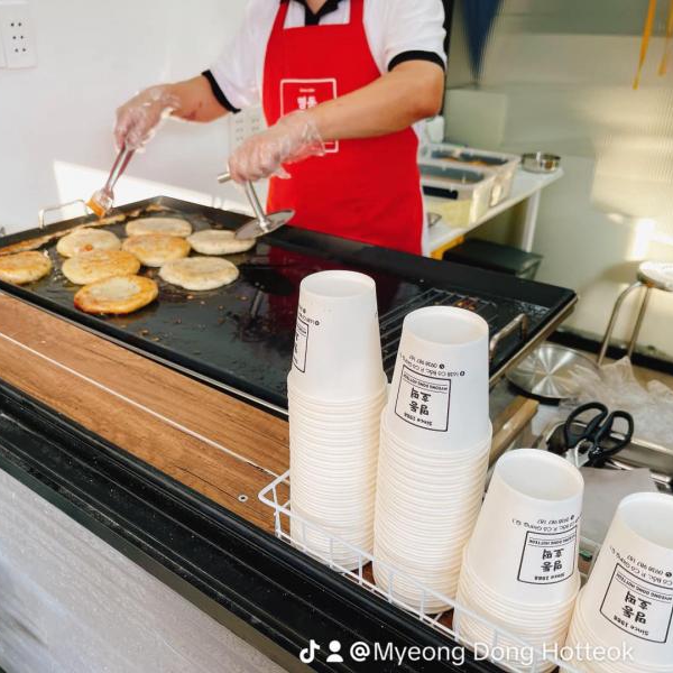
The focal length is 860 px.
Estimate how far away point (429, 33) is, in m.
1.320
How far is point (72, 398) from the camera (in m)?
0.894
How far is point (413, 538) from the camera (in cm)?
66.4
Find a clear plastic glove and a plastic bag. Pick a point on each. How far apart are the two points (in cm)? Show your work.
Clear plastic glove: at (277, 148), depth ≈ 121.5 cm
Plastic bag: at (658, 416), depth ≈ 114.2 cm
Difference in the image plane ≈ 63.4 cm
Depth difference = 121.5 − 114.2 = 7.3 cm
Distance = √(difference in the image plane² + depth difference²) = √(63.4² + 7.3²) = 63.8 cm
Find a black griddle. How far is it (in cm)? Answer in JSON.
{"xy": [269, 300], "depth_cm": 116.9}
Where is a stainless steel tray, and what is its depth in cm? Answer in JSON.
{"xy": [642, 457], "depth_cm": 102.9}
